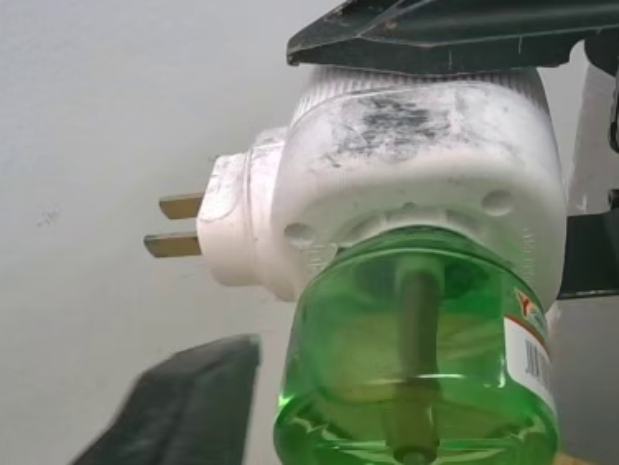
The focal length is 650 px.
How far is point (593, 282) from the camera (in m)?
0.146
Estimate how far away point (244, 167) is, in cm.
11.7
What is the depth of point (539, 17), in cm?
10.5
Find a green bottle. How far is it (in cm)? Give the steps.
Location: (417, 406)
Edges: (285, 369), (549, 369)
Span in the image = 549 − 285 = 264 px
Actual span ≈ 3.9 cm
Depth = focal length × actual span / span in the image = 650 × 3.9 / 264 = 9.6 cm
